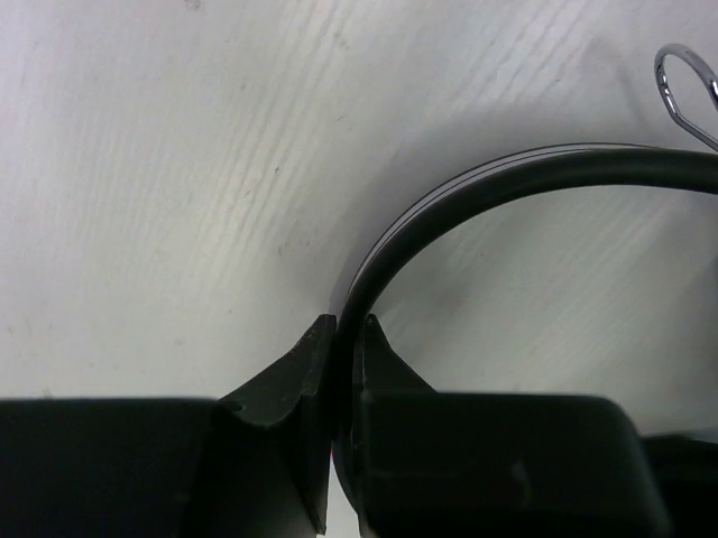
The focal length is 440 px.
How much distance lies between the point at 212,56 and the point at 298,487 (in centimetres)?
11.2

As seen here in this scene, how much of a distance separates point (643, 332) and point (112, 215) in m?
0.19

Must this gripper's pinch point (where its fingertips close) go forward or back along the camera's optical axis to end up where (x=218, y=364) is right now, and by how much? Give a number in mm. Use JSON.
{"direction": "forward", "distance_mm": 24}

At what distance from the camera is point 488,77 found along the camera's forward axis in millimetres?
119

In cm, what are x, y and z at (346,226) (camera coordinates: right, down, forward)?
(-0.5, -1.5, 14.2)

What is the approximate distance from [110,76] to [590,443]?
5.74 inches

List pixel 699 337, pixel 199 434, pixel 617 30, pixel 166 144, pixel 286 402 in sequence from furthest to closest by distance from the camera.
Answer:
1. pixel 699 337
2. pixel 166 144
3. pixel 617 30
4. pixel 286 402
5. pixel 199 434

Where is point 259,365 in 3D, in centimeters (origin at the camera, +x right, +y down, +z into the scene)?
(-4.0, 3.6, 17.3)

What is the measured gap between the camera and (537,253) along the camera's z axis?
14.3cm

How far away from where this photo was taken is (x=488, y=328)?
15.8 centimetres

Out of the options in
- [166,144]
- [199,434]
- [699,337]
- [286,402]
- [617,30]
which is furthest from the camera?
[699,337]

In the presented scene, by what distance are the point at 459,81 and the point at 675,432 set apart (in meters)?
0.17

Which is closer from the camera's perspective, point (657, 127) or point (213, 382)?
point (657, 127)

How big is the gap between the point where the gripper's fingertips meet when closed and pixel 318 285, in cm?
1.6

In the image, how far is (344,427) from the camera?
0.383ft

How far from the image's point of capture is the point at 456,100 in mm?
122

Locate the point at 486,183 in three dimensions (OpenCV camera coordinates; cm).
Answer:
(2.9, -2.1, 10.3)

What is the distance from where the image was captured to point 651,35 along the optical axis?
112 mm

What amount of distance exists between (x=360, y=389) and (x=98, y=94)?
116 mm

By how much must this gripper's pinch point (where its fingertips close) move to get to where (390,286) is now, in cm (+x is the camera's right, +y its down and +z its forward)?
(1.6, -1.2, 0.2)

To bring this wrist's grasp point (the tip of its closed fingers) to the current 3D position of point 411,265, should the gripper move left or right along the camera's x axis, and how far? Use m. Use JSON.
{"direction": "right", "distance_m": 0.022}

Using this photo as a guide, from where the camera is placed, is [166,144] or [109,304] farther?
[109,304]

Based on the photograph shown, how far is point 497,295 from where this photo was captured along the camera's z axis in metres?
0.15

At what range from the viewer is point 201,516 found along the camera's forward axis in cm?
3.7

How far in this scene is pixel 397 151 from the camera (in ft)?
0.43

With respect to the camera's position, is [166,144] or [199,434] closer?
[199,434]

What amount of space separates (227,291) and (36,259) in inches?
2.73
